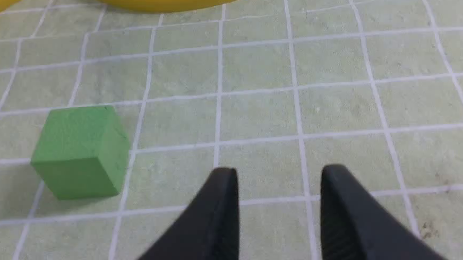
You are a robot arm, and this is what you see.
breadth of the green cube at column 81, row 151 = 5.0 cm
